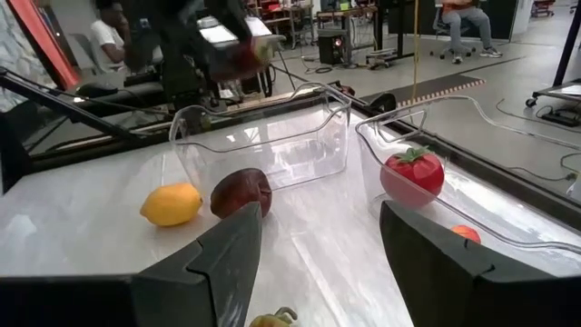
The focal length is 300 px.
How far does the point at x=436, y=76 lie from the point of view of this shot in feet? A rough figure will do. Leave out the unit.
12

Estimate the camera's range to the point at x=545, y=120. Measure in feet. A rough figure will do. Leave out the unit.
8

Am I right that the point at x=369, y=264 is closer to the camera than the point at x=505, y=126, or not? Return a boolean.
True

